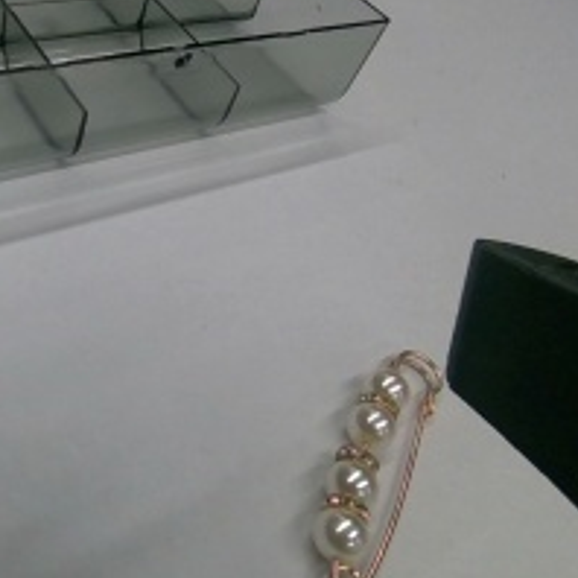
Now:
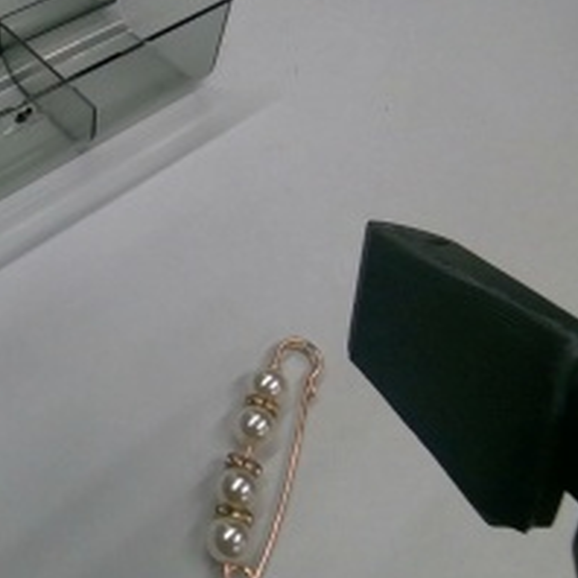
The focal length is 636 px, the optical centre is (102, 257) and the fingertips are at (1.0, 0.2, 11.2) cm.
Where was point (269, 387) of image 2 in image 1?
[389, 390]
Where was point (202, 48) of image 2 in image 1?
[342, 68]
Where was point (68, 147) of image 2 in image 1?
[191, 126]
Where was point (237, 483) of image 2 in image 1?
[354, 476]
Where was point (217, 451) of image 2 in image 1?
[325, 444]
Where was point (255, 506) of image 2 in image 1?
[370, 505]
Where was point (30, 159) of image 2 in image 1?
[151, 127]
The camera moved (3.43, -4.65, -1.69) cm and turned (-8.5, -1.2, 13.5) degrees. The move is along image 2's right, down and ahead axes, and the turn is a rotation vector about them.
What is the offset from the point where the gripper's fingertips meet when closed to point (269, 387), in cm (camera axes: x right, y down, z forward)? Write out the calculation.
Match in image 1: (389, 390)
Lens distortion: small
Corrected for the turn = (389, 390) rotated by (8.5, 1.2, -13.5) degrees = (414, 224)
Disparity in y = 224 - 387 = -163 px
Pixels from centre = 224 - 257 = -33 px
Depth = (focal length * move down - pixels from centre * move ahead) / disparity = (636 * (-4.65) - (-33) * (-1.69)) / (-163) = (-2957.4 - 55.77) / (-163) = -3013.17 / (-163) = 18.5 cm
Right of the camera = (x - centre x) * depth / focal length = (269 - 102) * 18.5 / 636 = 4.9 cm
Down from the camera = (y - centre y) * depth / focal length = (387 - 257) * 18.5 / 636 = 3.8 cm
From the fingertips = (right, down, depth) - fingertips = (4.9, 3.8, 18.5) - (1.0, 0.2, 11.2) = (3.9, 3.6, 7.3) cm
Would closing now pinch that exact spot? no
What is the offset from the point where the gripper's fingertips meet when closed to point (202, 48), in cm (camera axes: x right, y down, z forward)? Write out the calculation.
Match in image 1: (342, 68)
Lens distortion: small
Corrected for the turn = (342, 68) rotated by (8.5, 1.2, -13.5) degrees = (307, -99)
Disparity in y = -99 - 48 = -147 px
Pixels from centre = -99 - 257 = -356 px
Depth = (focal length * move down - pixels from centre * move ahead) / disparity = (636 * (-4.65) - (-356) * (-1.69)) / (-147) = (-2957.4 - 601.64) / (-147) = -3559.04 / (-147) = 24.2 cm
Right of the camera = (x - centre x) * depth / focal length = (202 - 102) * 24.2 / 636 = 3.8 cm
Down from the camera = (y - centre y) * depth / focal length = (48 - 257) * 24.2 / 636 = -8.0 cm
From the fingertips = (right, down, depth) - fingertips = (3.8, -8.0, 24.2) - (1.0, 0.2, 11.2) = (2.8, -8.2, 13.0) cm
Would closing now pinch that exact spot? no
